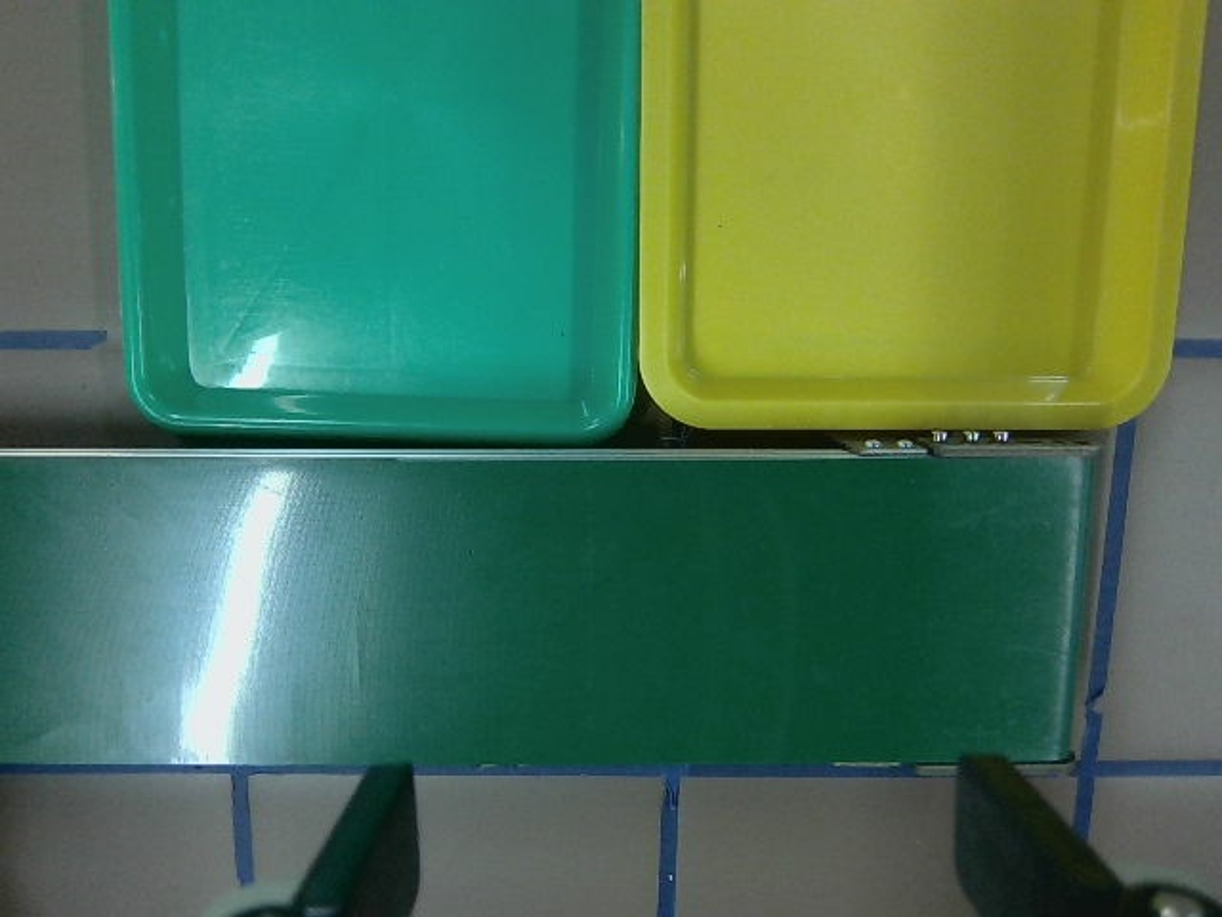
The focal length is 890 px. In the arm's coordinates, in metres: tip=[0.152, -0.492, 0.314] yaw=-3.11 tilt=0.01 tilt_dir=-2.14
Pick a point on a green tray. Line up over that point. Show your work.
Green tray: at (379, 195)
Where the gripper would land: (638, 530)
Offset right in the image ~ -0.126 m
Offset up in the image ~ 0.163 m
Image right, in the arm's axes = (cos(yaw), sin(yaw)) = (cos(-3.11), sin(-3.11)) = (-1.000, -0.032)
Image up, in the arm's axes = (-sin(yaw), cos(yaw)) = (0.032, -1.000)
Move = offset right * image right + offset up * image up = -0.126 * (-1.000, -0.032) + 0.163 * (0.032, -1.000) = (0.131, -0.159) m
Target = tip + move = (0.152, -0.492) + (0.131, -0.159) = (0.283, -0.651) m
Distance to move = sqrt(0.131**2 + (-0.159)**2) = 0.206 m
Lined up to begin with (within 0.02 m)? 0.206 >= 0.02, so no
